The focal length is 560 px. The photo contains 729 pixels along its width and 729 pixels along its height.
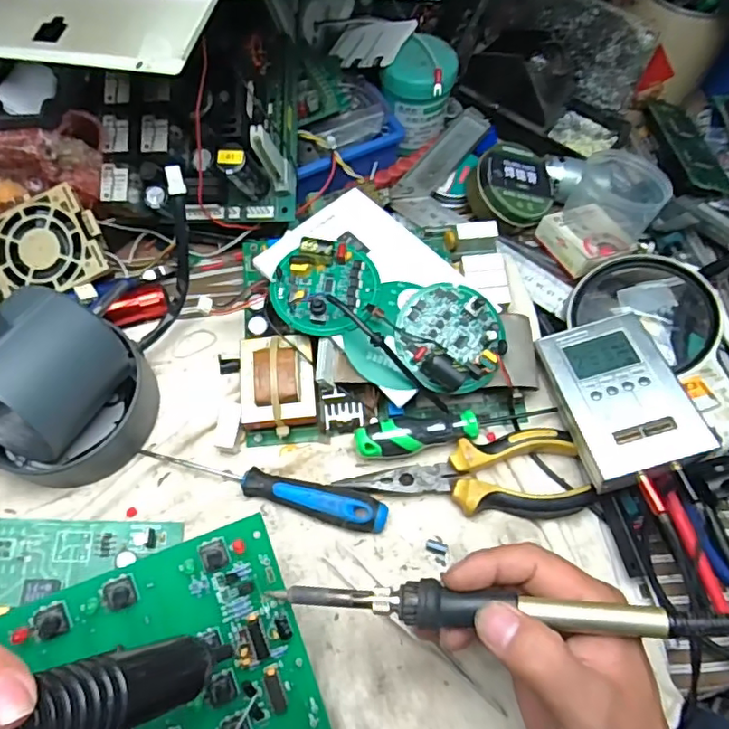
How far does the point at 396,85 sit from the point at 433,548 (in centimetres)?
34.9

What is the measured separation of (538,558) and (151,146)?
0.344 meters

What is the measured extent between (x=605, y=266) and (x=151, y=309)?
33.3 centimetres

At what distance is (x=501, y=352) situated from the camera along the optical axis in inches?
14.09

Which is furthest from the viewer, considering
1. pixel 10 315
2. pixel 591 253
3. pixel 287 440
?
pixel 591 253

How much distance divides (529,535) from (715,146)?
38.5 cm

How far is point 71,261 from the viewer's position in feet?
1.238

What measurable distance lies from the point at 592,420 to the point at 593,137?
30.2 centimetres

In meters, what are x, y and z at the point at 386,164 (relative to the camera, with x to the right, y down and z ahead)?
(0.019, -0.169, 0.477)

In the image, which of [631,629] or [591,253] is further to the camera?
[591,253]

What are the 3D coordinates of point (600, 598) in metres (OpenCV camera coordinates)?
(0.110, 0.109, 0.264)

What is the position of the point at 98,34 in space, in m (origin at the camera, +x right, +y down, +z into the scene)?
(-0.144, -0.178, 0.304)

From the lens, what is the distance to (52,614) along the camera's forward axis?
253 millimetres

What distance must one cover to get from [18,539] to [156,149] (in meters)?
0.257

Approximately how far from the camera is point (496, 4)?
0.508m

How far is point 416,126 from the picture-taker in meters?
0.479

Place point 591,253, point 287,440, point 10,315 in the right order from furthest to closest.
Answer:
point 591,253, point 287,440, point 10,315

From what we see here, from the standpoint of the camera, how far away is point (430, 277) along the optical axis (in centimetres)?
38.4

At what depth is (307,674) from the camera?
11.31 inches

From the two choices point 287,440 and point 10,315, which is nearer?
point 10,315

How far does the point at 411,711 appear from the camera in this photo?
12.27 inches

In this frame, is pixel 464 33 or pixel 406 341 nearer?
pixel 406 341

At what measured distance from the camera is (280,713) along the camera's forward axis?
28.1cm
